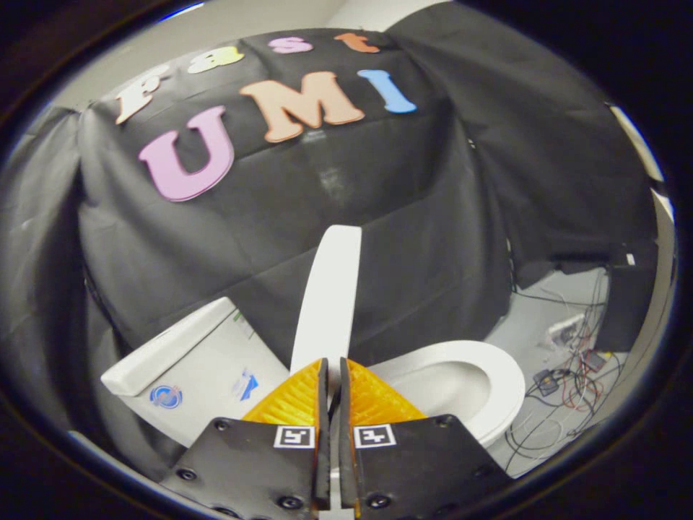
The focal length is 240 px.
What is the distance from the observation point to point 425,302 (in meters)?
0.766

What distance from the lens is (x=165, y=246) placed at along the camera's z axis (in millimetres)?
501

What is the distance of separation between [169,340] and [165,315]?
380 millimetres

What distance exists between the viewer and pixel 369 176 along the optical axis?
26.18 inches

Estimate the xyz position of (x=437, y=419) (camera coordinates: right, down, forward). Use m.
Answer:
(0.034, 0.066, 0.063)

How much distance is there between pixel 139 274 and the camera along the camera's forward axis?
46.8cm

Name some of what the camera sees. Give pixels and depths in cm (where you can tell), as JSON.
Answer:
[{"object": "tank", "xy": [195, 369], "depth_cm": 24.6}, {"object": "raised white toilet lid", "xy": [333, 288]}, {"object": "uncovered seat", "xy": [468, 383], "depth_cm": 35.9}]

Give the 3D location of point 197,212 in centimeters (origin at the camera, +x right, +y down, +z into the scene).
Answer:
(-39.2, -14.9, 52.6)

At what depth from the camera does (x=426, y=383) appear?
1.367 feet

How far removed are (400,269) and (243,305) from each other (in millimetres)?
480

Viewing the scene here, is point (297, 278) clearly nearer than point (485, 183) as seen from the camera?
Yes

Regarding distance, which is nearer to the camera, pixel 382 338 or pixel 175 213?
pixel 175 213

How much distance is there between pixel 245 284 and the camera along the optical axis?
585 millimetres

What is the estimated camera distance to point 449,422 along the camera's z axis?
2.34 inches

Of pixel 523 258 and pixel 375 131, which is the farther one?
pixel 523 258

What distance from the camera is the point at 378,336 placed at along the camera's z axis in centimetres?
72.0

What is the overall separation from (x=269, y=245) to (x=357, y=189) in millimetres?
308

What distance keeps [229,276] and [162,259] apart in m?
0.208
